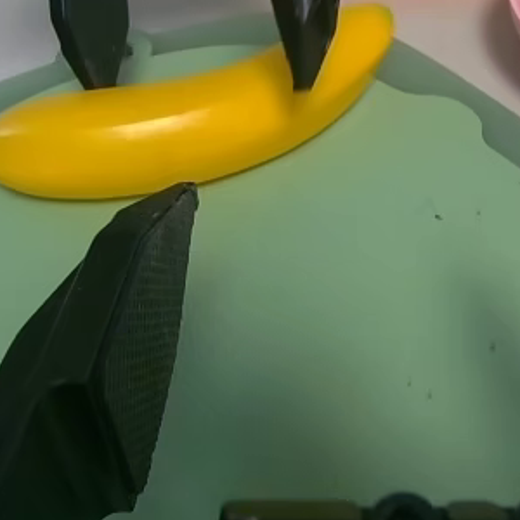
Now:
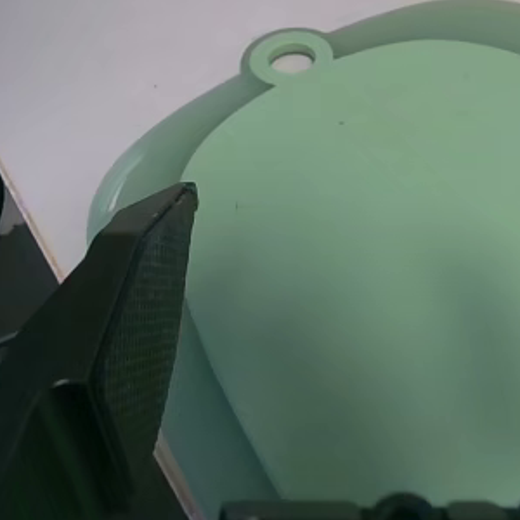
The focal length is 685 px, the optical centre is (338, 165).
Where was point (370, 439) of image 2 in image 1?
hidden
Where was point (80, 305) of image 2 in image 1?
on the gripper
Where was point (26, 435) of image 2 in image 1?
on the gripper
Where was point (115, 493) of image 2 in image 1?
on the gripper
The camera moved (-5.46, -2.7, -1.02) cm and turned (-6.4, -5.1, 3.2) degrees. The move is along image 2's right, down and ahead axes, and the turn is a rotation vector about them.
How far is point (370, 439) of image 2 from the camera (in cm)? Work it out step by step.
In image 1: hidden, so can't triangulate
Depth by eye: about 18.4 cm
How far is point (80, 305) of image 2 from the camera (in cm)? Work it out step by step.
In image 1: it moves with the camera, so can't triangulate
Depth by eye: about 8.8 cm
